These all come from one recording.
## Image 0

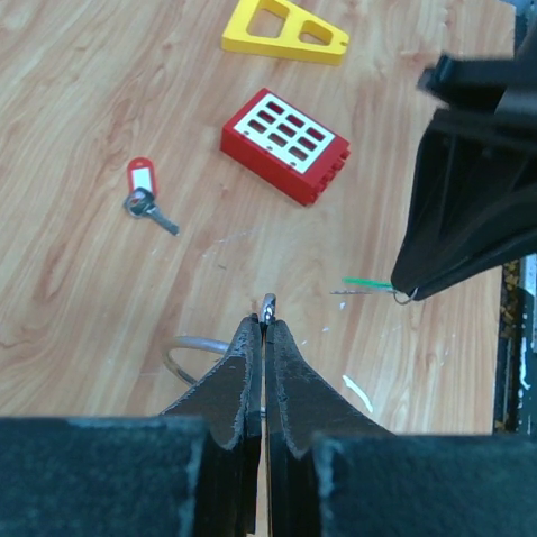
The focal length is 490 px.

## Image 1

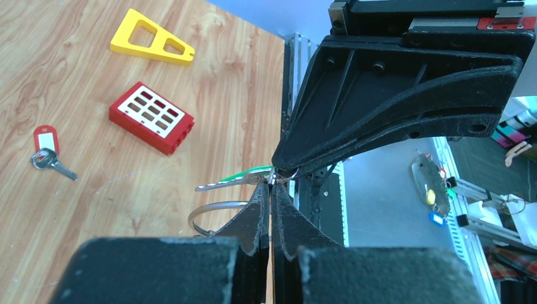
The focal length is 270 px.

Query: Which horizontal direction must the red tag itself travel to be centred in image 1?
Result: right
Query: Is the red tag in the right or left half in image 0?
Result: left
